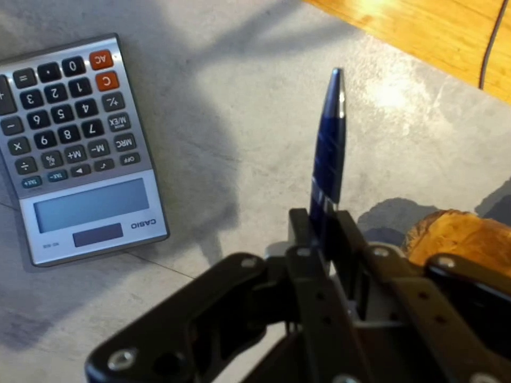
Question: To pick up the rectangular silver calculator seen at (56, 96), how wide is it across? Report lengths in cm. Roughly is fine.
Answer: 10 cm

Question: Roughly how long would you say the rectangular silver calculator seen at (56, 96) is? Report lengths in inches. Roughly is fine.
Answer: 6 in

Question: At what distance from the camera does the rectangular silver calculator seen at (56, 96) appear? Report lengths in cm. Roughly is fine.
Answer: 27 cm

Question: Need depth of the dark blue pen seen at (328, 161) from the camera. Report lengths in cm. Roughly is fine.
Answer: 15 cm

